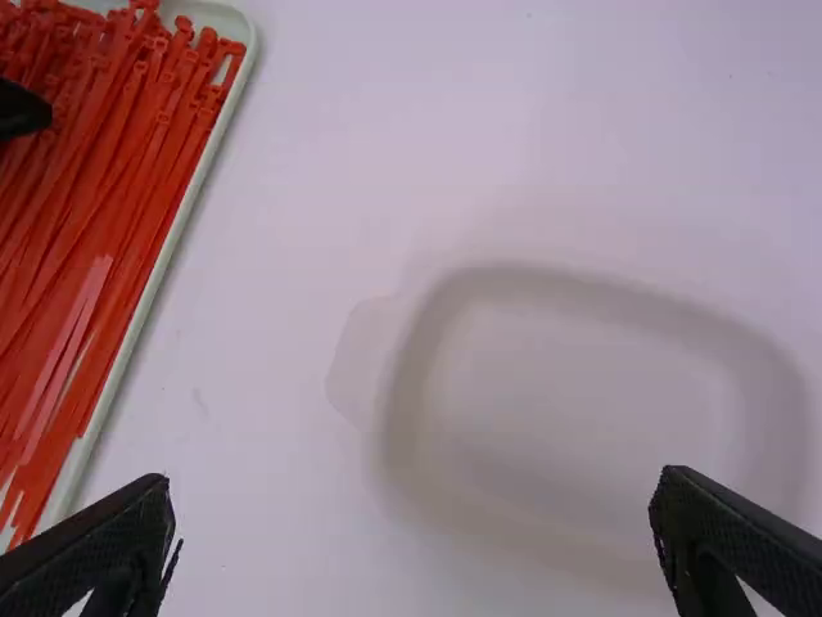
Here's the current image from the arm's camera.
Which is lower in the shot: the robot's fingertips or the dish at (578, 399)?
The robot's fingertips
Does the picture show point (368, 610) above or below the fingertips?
Below
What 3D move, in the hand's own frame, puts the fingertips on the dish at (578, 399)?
85 millimeters right, 81 millimeters down, 146 millimeters forward
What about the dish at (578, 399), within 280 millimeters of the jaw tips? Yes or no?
Yes
